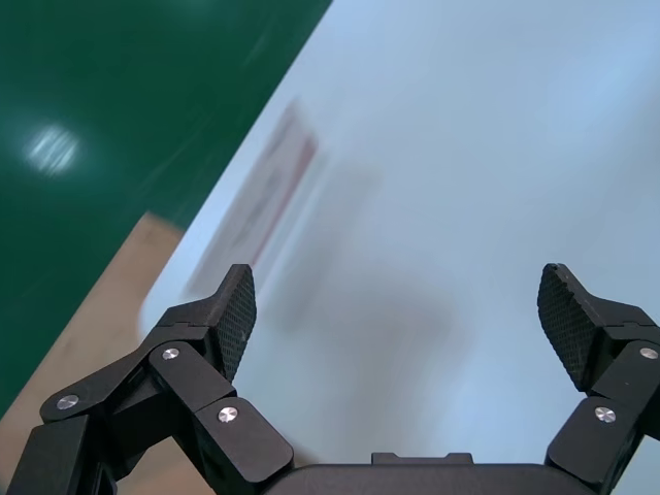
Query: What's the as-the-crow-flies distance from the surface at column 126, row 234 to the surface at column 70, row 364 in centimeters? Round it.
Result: 13 cm
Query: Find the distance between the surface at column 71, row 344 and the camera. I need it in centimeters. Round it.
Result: 42 cm
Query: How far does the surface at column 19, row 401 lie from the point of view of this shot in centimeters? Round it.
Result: 42 cm
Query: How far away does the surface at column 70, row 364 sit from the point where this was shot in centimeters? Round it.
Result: 42 cm
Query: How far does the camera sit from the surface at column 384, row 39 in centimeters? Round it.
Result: 45 cm
